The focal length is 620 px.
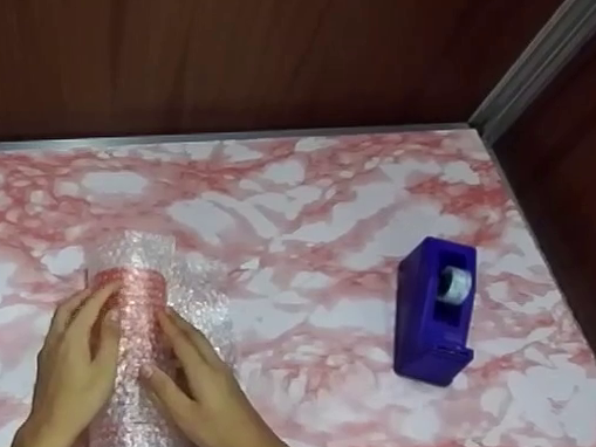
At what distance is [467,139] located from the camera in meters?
0.992

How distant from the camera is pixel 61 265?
68.1 cm

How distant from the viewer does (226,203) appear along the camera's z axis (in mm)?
807

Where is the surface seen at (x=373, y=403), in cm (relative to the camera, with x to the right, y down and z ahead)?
(7.9, 19.8, 71.6)

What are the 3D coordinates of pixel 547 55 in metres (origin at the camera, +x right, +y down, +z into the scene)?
(0.300, -0.210, 0.933)

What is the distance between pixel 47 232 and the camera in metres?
0.701

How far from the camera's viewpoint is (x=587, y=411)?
2.619ft

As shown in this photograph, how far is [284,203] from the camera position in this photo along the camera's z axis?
0.834 meters

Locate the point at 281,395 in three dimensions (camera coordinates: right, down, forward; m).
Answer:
(-0.017, 0.187, 0.689)

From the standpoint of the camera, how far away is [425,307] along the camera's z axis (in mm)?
744

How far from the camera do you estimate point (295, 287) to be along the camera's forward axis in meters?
0.769

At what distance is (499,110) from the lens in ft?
3.321
